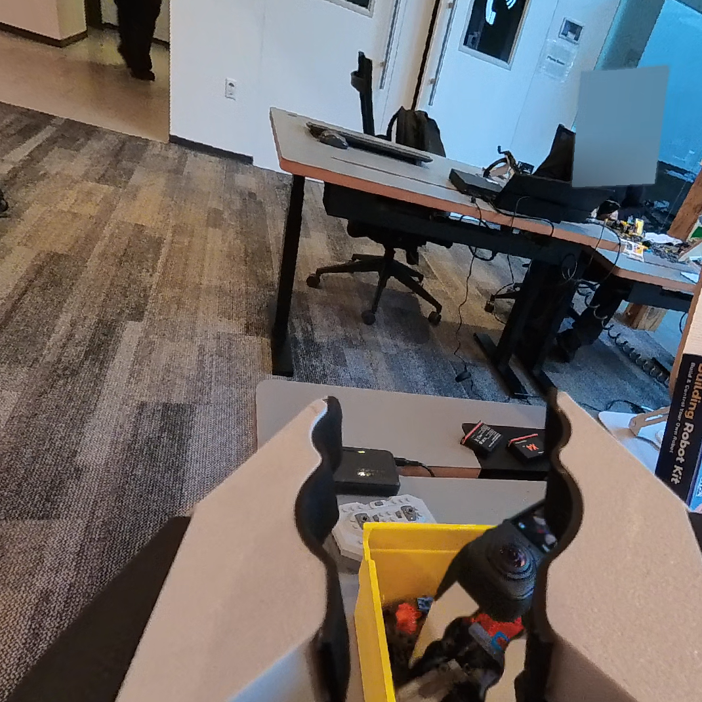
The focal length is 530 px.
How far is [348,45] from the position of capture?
428.9 cm

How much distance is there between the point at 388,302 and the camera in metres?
2.889

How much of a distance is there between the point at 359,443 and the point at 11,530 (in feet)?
3.428

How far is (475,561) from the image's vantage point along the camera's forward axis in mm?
248

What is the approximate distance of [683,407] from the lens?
0.548 m

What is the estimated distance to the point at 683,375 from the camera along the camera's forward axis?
1.823 feet

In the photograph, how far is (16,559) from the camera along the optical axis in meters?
1.222

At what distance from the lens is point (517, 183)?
170.7 centimetres

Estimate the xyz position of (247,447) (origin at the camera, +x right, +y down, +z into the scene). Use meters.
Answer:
(-0.298, 0.312, 1.674)

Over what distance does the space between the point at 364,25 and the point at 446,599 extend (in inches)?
179.98

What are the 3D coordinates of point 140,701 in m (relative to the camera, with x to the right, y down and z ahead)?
(-0.025, 0.043, 0.063)

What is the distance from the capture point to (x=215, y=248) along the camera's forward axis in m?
2.982

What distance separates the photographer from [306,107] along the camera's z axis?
4.444 metres

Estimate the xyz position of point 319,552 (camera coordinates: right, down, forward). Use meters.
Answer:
(-0.005, 0.036, 0.091)
